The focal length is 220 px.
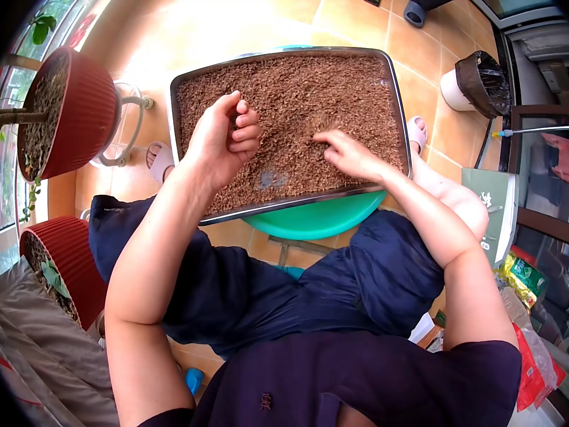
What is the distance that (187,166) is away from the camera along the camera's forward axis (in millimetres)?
219

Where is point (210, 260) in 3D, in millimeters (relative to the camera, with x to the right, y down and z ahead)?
(-118, 73, 328)

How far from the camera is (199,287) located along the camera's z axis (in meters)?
0.308

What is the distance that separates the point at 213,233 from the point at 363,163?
0.546m

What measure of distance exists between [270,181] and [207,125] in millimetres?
308

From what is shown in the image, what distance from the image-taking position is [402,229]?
1.381 feet

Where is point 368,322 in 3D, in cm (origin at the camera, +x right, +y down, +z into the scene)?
(15.7, 20.5, 35.5)

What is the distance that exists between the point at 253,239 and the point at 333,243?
282mm

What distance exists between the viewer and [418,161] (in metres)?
0.572

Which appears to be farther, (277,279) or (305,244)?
(305,244)

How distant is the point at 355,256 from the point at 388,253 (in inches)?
2.99

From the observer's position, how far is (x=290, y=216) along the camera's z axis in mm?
557

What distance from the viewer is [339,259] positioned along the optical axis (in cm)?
50.5

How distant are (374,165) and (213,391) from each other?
1.395 feet

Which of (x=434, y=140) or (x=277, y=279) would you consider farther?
(x=434, y=140)

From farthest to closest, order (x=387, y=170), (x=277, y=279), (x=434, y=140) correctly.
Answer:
1. (x=434, y=140)
2. (x=277, y=279)
3. (x=387, y=170)

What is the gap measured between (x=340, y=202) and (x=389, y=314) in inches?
12.07

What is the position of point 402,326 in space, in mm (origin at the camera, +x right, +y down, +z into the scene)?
(251, 243, 374)

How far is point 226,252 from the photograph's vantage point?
0.452m

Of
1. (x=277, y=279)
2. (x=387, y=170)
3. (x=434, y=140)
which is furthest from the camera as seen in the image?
(x=434, y=140)

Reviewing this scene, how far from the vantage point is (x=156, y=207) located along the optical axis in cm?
21.9

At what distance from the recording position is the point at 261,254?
0.736 metres
